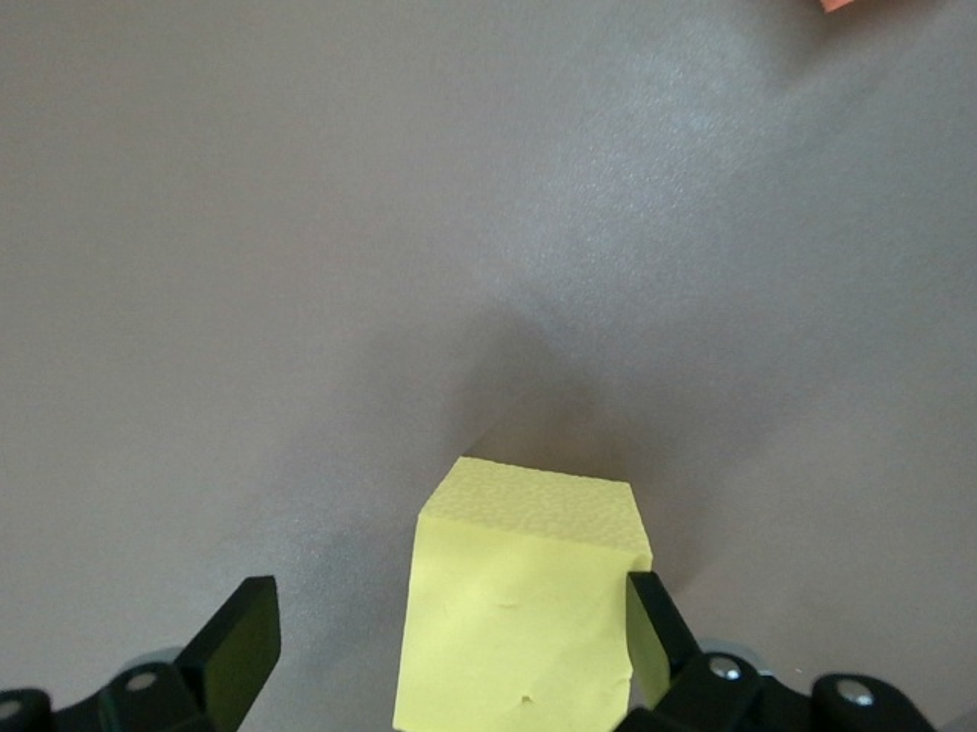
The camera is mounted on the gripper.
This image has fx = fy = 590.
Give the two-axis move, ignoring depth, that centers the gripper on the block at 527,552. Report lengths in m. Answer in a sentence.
To point right at the block at 527,552, I need to shift 0.020 m to the right and 0.015 m up.
